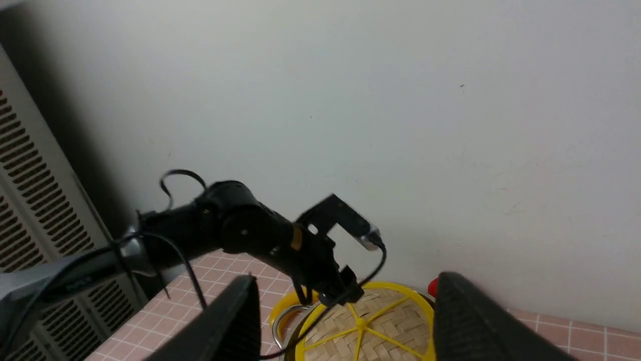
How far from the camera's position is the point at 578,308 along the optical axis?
0.730 meters

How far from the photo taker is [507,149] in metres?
0.648

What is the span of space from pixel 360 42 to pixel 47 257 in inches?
39.10

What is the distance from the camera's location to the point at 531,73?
577mm

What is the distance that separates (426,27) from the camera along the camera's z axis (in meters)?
0.610

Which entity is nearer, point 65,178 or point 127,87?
point 127,87

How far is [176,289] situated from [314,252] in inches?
25.29

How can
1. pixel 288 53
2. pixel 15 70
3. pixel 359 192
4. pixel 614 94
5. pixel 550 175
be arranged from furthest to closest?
pixel 15 70 → pixel 359 192 → pixel 288 53 → pixel 550 175 → pixel 614 94

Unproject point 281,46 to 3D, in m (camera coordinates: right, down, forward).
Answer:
(-0.080, -0.232, 0.745)

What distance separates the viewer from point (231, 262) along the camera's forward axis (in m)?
1.131

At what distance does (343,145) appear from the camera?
79.0 cm

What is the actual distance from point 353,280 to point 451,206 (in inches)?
9.33

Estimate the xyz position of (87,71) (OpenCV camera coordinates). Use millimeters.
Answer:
(-555, -269, 1047)

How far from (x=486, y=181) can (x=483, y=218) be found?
71mm

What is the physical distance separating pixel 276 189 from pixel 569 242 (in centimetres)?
54.1

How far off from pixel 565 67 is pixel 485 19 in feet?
0.371

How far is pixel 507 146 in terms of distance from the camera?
64.4cm

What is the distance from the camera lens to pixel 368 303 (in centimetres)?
73.7

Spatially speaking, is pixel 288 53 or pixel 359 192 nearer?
pixel 288 53

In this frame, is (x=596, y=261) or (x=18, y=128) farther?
(x=18, y=128)

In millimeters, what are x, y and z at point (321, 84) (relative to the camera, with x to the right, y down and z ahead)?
(-15, -171, 745)

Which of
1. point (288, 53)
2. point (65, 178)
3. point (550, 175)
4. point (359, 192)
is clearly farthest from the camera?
point (65, 178)

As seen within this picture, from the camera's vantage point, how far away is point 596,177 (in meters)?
0.607
